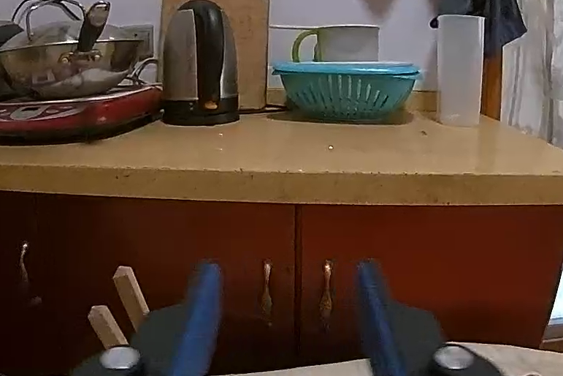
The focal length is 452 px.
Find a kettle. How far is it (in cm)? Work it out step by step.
Pixel: (199, 64)
Edges: (162, 62), (236, 62)
Size in the image = 236 - 162 = 74 px
Physical size: about 13.7 cm
Distance from the camera = focal length * physical size / size in the image = 452 * 13.7 / 74 = 83.7 cm
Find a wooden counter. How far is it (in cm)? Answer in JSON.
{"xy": [245, 169], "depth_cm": 50.3}
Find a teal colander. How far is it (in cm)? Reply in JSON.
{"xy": [346, 88], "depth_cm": 77.6}
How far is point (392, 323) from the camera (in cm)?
9.4
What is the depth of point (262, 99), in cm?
96.9
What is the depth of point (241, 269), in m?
0.546
